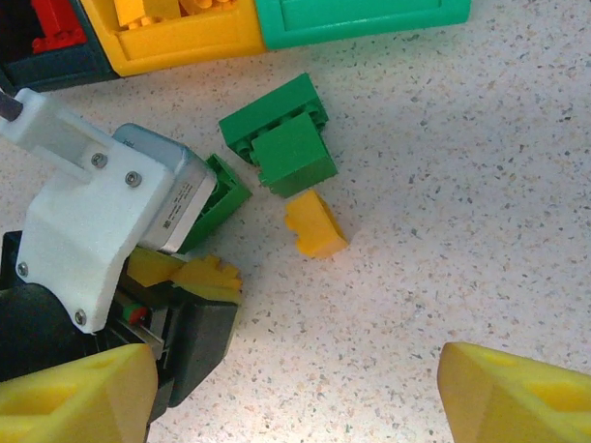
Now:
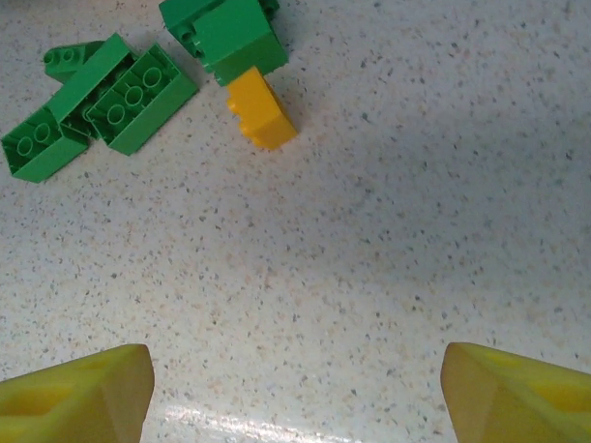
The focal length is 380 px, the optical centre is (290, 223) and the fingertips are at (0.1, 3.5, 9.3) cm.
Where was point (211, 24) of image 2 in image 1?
[269, 144]
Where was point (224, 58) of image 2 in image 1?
[282, 177]
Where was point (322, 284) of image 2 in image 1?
[374, 397]
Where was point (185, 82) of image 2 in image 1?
[240, 191]
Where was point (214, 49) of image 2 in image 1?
[271, 167]
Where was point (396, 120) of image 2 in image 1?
[444, 238]
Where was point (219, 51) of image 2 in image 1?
[276, 170]
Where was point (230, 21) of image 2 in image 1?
[287, 143]
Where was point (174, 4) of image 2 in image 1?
[234, 122]
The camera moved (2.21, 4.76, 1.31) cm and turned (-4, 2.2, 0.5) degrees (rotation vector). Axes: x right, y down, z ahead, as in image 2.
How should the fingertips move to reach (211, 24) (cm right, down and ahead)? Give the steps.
Match in image 1: (269, 144)
Lens distortion: small
Without the rotation = (269, 144) rotated by (4, -2.2, -0.5) degrees = (253, 116)
Disparity in y = 116 − 24 = 92 px
Pixels from centre = 116 − 223 = -107 px
Depth = (focal length × move down − pixels from centre × move ahead) / disparity = (380 × 4.76 − (-107) × 1.31) / 92 = (1808.8 − (-140.17)) / 92 = 1948.97 / 92 = 21.2 cm
Right of the camera = (x − centre x) × depth / focal length = (211 − 290) × 21.2 / 380 = -4.4 cm
Down from the camera = (y − centre y) × depth / focal length = (24 − 223) × 21.2 / 380 = -11.1 cm
Offset = (right, down, depth) − fingertips = (-4.4, -11.1, 21.2) − (0.1, 3.5, 9.3) = (-4.5, -14.6, 11.9) cm
Would closing now pinch that exact spot? no
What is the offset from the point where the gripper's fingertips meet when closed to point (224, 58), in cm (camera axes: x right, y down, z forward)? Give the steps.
Match in image 1: (282, 177)
Lens distortion: small
Without the rotation = (282, 177) rotated by (4, -2.2, -0.5) degrees = (267, 150)
Disparity in y = 150 − 58 = 92 px
Pixels from centre = 150 − 223 = -73 px
Depth = (focal length × move down − pixels from centre × move ahead) / disparity = (380 × 4.76 − (-73) × 1.31) / 92 = (1808.8 − (-95.63)) / 92 = 1904.43 / 92 = 20.7 cm
Right of the camera = (x − centre x) × depth / focal length = (224 − 290) × 20.7 / 380 = -3.6 cm
Down from the camera = (y − centre y) × depth / focal length = (58 − 223) × 20.7 / 380 = -9.0 cm
Offset = (right, down, depth) − fingertips = (-3.6, -9.0, 20.7) − (0.1, 3.5, 9.3) = (-3.7, -12.5, 11.4) cm
Would closing now pinch that exact spot? no
